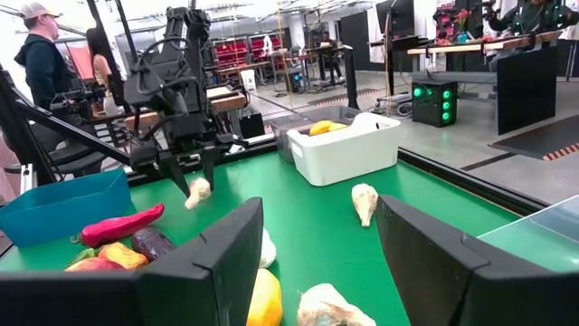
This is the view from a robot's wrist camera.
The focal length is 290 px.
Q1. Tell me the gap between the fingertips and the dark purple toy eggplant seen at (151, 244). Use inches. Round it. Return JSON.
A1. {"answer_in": 13}

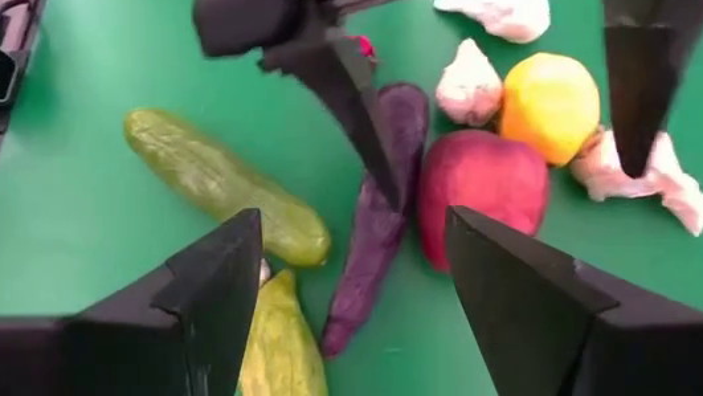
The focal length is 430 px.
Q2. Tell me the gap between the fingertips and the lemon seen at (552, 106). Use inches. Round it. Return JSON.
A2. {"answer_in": 7}

